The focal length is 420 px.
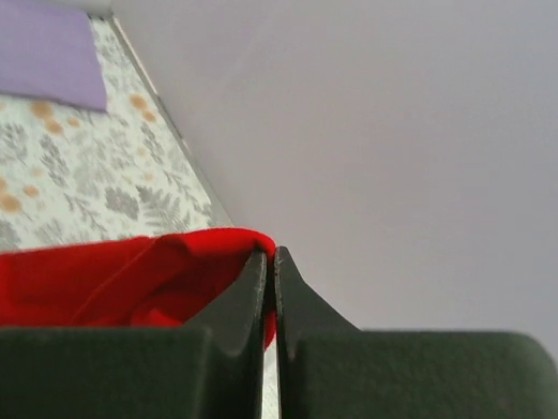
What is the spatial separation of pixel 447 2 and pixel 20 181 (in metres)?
0.680

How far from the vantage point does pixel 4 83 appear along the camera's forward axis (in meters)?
0.708

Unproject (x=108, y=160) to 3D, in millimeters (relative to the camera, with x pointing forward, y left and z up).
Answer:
(774, 316, 91)

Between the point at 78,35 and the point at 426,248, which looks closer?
the point at 426,248

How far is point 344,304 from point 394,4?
19.58 inches

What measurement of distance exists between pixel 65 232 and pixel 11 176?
0.121 metres

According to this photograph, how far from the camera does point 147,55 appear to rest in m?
0.957

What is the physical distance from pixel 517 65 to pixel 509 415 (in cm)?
59.5

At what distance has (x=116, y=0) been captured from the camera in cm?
98.0

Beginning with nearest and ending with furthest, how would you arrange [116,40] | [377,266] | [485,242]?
[485,242], [377,266], [116,40]

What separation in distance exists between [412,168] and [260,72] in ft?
1.085

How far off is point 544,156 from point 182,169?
63.6cm

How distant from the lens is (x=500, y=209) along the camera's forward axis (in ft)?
1.861

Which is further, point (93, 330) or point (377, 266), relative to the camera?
point (377, 266)

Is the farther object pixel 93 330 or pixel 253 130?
pixel 253 130

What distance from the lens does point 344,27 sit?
0.646 meters

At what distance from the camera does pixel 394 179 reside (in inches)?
25.61

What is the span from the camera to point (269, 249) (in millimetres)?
142

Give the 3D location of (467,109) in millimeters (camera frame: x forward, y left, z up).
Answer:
(565, -255, 135)

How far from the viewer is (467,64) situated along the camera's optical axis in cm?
55.2

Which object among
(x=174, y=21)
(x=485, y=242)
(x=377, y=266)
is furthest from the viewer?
(x=174, y=21)

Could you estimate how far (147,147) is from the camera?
84.7 cm

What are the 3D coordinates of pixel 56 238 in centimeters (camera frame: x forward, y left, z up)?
(64.5, 34.4, -4.5)
